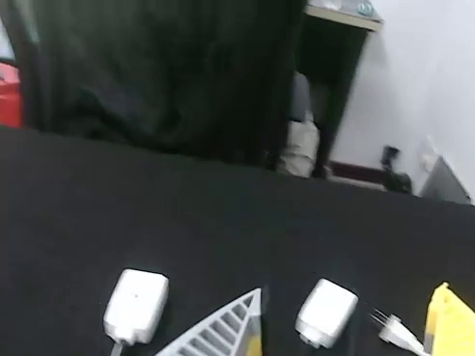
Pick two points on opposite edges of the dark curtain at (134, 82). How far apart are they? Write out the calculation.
Actual size ≈ 36.5 cm
Edge pixels: (22, 82), (292, 82)
Apparent size = 292 − 22 = 270 px
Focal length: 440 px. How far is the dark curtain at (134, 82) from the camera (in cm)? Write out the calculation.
Distance from the camera = focal length × actual size / apparent size = 440 × 36.5 / 270 = 59.5 cm
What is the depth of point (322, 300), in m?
0.335
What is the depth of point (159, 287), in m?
0.313
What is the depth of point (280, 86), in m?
0.663
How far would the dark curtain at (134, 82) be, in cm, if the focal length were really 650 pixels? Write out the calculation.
Distance from the camera = focal length × actual size / apparent size = 650 × 36.5 / 270 = 87.9 cm
